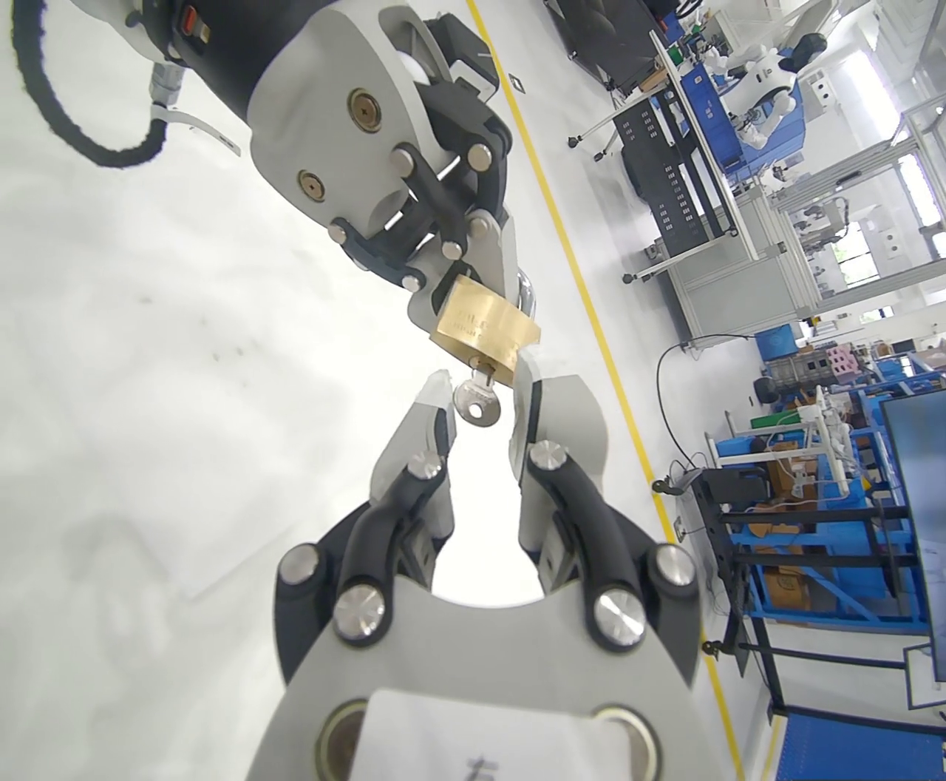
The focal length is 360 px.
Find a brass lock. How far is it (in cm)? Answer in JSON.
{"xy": [481, 329], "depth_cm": 14.2}
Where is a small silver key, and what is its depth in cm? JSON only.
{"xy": [474, 397], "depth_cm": 12.6}
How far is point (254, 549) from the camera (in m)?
0.257
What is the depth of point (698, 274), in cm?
278.2
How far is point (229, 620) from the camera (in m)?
0.237
